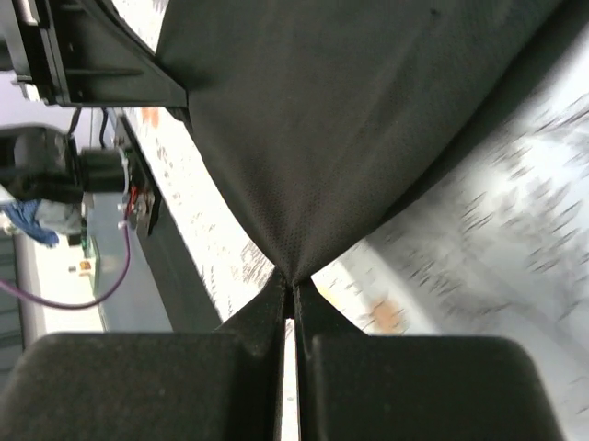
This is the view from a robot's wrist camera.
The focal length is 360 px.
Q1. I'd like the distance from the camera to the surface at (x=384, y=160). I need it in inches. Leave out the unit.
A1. 5.9

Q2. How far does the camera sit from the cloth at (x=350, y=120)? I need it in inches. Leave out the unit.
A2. 6.7

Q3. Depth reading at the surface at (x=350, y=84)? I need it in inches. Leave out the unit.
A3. 6.7

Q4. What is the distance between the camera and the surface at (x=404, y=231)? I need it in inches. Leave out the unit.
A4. 6.4

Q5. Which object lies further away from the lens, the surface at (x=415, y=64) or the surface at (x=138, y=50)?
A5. surface at (x=138, y=50)

